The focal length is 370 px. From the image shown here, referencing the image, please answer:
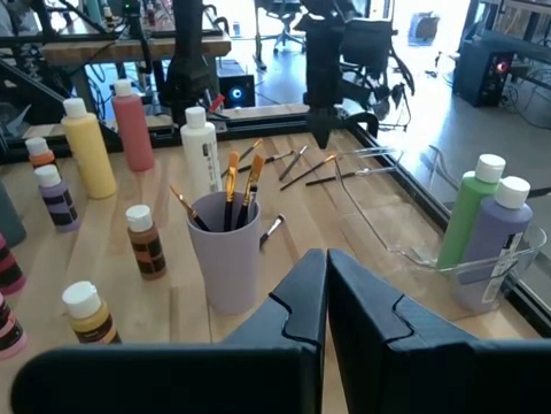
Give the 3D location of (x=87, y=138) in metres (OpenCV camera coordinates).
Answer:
(-0.287, -0.105, 0.584)

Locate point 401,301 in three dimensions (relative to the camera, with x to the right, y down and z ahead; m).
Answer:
(0.025, 0.018, 0.071)

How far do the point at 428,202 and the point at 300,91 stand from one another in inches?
121.98

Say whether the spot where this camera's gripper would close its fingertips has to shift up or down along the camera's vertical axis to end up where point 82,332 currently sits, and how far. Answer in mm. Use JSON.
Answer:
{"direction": "down", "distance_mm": 98}

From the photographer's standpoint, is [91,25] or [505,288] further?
[91,25]

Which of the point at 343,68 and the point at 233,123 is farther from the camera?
the point at 233,123

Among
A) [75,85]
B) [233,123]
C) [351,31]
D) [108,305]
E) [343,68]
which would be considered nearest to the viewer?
[108,305]

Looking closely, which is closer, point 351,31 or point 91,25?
point 351,31

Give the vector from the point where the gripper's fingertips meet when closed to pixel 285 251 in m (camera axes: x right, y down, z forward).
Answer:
(-0.002, 0.045, 0.421)

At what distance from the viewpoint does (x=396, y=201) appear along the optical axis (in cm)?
62.3

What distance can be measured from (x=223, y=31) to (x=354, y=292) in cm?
188.9

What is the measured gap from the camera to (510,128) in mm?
2872

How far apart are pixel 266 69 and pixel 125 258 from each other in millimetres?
3915

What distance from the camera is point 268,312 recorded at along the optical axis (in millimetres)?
69

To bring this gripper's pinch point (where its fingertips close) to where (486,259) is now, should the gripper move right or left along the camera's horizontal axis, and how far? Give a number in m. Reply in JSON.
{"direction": "right", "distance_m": 0.211}

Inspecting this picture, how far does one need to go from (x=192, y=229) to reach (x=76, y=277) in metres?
0.227

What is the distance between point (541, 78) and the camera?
2.974 metres

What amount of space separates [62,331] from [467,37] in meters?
4.039

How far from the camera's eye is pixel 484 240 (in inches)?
15.25

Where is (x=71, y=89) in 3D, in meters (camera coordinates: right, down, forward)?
(-0.922, -0.535, 1.727)

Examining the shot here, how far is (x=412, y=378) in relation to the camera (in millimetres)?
48

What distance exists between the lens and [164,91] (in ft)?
2.429

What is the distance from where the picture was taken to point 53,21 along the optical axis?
70.29 inches

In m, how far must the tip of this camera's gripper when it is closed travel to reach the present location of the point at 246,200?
0.298

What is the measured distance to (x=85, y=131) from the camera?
22.71 inches

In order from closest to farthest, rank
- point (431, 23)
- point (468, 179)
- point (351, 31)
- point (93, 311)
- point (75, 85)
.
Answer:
point (93, 311)
point (468, 179)
point (351, 31)
point (75, 85)
point (431, 23)

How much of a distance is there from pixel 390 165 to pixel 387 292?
0.673 metres
